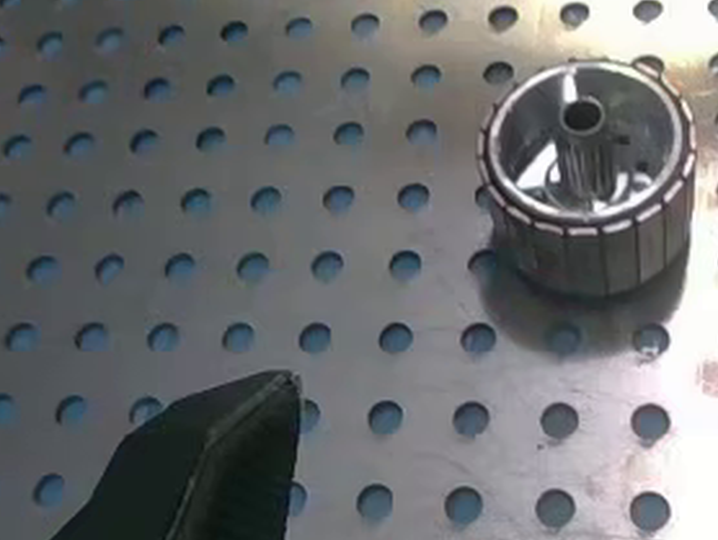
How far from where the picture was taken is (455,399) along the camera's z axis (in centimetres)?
17.6

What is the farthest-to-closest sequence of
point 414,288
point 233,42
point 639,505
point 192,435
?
point 233,42
point 414,288
point 639,505
point 192,435

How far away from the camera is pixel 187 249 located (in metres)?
0.207

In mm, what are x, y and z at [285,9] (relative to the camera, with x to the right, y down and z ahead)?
(-16, -58, 232)

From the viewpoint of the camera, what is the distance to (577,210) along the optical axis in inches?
6.43

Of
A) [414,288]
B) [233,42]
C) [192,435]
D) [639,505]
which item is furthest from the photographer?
[233,42]

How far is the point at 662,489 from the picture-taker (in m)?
0.158

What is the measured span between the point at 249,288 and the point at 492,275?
0.047 metres

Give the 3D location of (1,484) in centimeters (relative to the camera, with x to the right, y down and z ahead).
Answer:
(-6.5, 4.0, 19.2)

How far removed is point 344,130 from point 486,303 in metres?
0.053

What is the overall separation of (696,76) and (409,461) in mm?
95

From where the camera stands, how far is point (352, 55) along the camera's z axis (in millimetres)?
220

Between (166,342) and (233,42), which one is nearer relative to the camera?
(166,342)

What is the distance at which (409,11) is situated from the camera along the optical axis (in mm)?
222

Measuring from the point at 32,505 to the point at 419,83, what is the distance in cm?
11.2

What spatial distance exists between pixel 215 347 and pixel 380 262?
35 millimetres

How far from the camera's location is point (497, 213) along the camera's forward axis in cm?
17.1

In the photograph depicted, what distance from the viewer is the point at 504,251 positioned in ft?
0.599

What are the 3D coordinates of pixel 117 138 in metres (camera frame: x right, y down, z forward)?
(-0.052, -0.028, 0.227)

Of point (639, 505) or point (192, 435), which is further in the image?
point (639, 505)

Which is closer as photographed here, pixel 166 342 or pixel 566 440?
pixel 566 440

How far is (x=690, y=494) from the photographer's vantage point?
156 mm

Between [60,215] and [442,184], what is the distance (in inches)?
3.26
